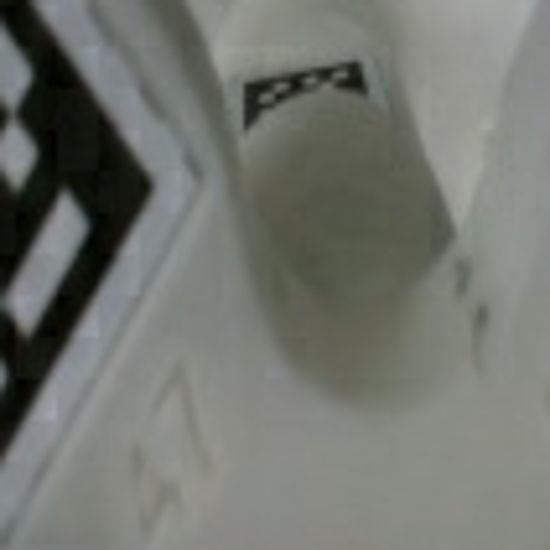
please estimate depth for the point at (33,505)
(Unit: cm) It's about 5.8 cm away.
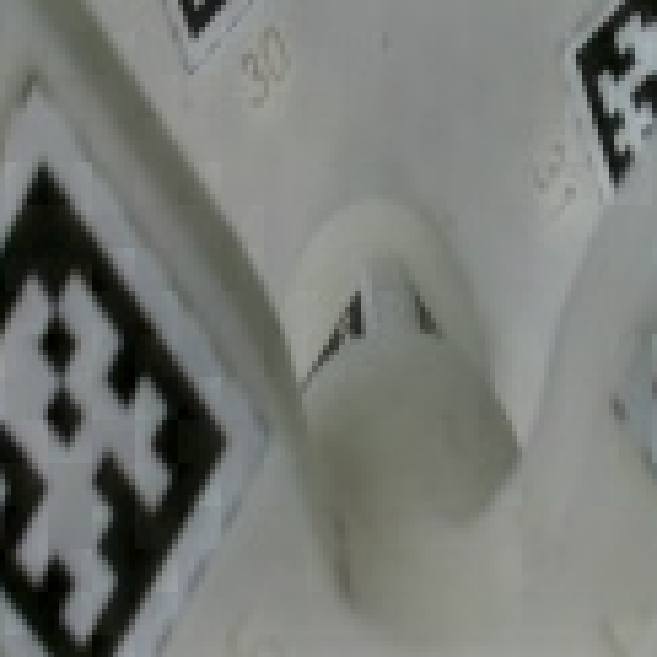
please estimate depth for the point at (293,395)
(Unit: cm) It's about 7.7 cm away.
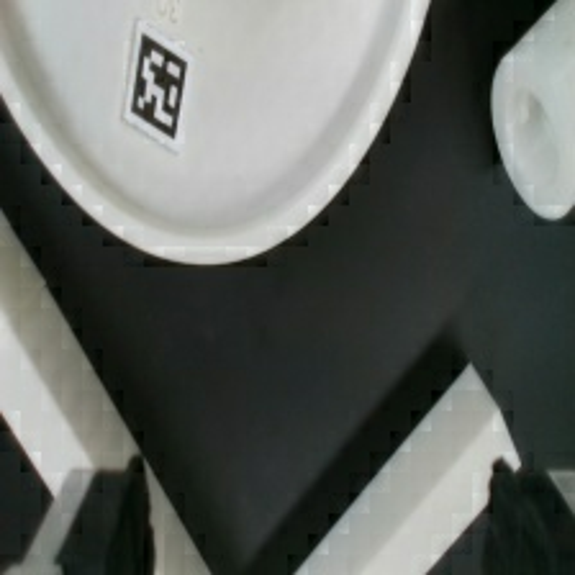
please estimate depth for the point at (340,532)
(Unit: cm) It's about 20.6 cm away.
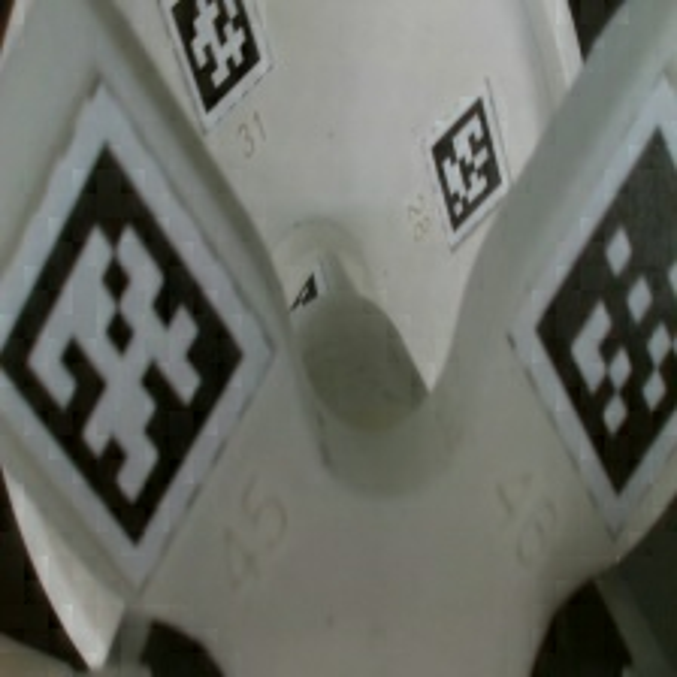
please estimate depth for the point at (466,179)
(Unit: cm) It's about 17.1 cm away.
